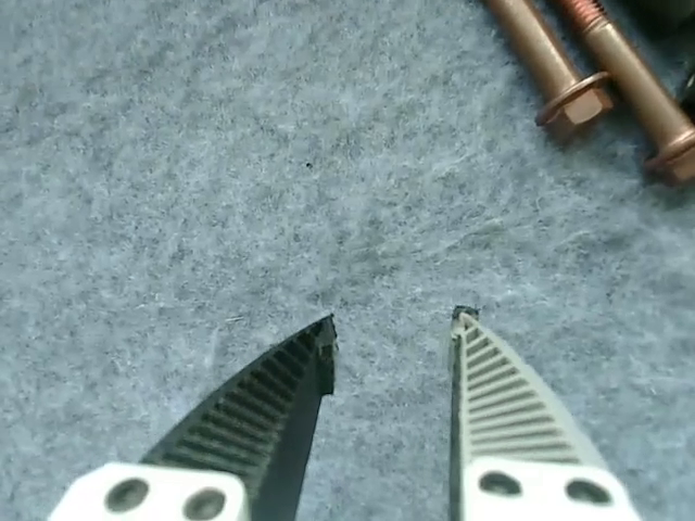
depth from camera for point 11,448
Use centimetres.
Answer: 19.1 centimetres
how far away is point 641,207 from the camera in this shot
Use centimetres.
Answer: 13.5 centimetres
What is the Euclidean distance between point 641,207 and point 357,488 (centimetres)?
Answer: 11.8 centimetres
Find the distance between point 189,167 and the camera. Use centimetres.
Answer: 16.7 centimetres
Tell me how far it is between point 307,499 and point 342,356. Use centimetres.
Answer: 4.9 centimetres
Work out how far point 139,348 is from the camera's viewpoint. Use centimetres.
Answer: 17.5 centimetres
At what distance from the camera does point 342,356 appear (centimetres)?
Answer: 15.7 centimetres
